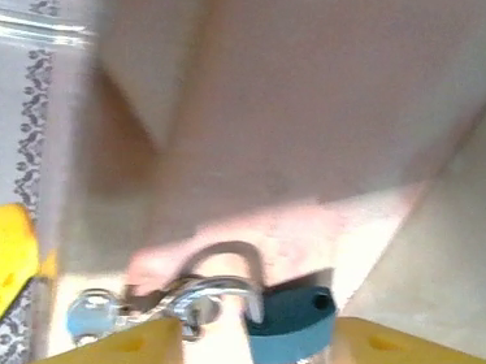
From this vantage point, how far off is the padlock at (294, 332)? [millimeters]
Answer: Approx. 120 millimeters
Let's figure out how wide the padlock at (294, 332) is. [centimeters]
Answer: Approx. 2 centimeters
